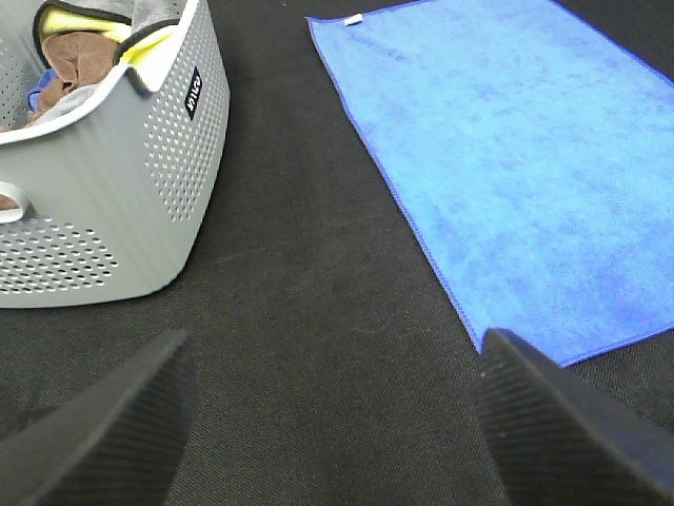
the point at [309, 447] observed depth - 35.5 centimeters.
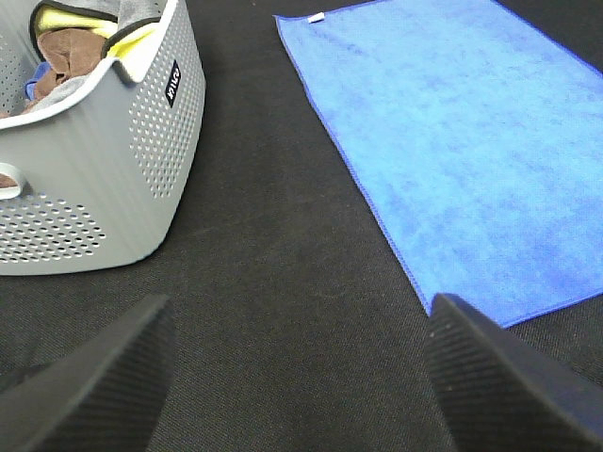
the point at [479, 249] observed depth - 42.7 centimeters.
